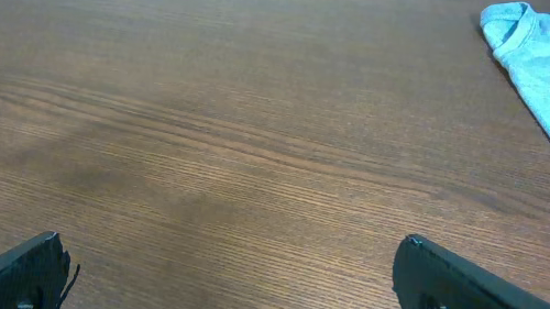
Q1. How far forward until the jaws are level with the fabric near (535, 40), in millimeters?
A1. 303 millimeters

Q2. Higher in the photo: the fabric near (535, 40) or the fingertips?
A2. the fabric near (535, 40)

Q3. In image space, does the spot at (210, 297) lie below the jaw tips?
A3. yes

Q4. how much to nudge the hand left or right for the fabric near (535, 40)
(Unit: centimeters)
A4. right: 31.8 centimeters

